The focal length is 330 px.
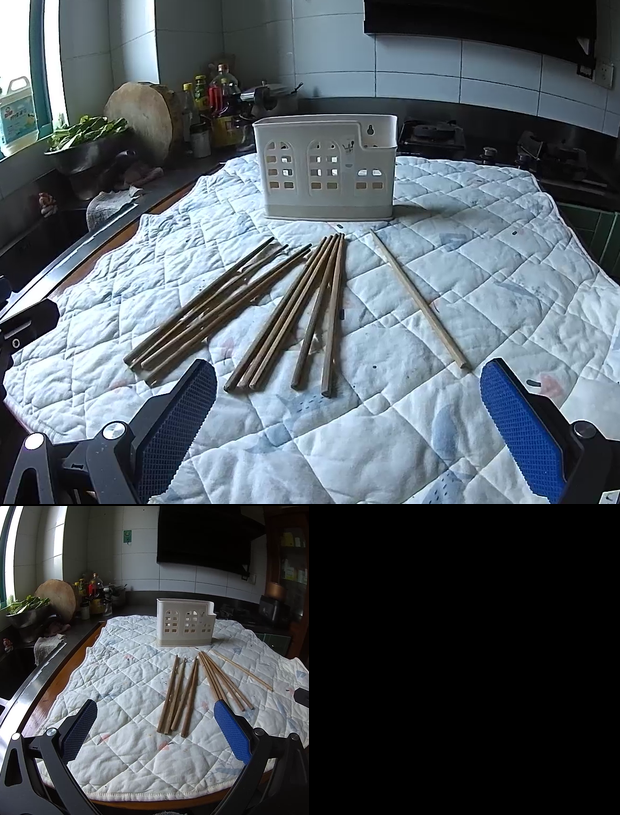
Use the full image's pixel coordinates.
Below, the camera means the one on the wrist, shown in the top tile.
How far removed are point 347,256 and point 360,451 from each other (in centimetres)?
23.2

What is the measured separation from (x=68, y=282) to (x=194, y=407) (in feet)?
1.53

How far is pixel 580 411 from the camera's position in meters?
0.16

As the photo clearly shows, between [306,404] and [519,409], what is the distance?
17.3 centimetres

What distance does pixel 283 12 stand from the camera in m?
1.06

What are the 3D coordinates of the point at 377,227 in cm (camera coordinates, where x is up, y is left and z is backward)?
(3.5, -9.2, -43.7)

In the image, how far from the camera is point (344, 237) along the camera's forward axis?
412 millimetres

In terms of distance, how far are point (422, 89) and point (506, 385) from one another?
1255 millimetres

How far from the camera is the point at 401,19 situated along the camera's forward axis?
911 mm

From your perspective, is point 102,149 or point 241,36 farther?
point 241,36

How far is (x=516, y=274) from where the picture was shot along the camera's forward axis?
0.32 metres

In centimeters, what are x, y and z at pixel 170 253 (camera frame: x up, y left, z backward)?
(-0.1, 19.5, -42.8)

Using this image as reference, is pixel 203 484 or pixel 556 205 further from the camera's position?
pixel 556 205

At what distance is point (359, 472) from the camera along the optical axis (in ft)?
0.55

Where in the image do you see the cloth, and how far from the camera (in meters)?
(505, 280), 0.317 meters

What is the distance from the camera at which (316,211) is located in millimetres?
460

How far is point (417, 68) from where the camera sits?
1047mm

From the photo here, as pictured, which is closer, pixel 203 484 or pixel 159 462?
pixel 159 462
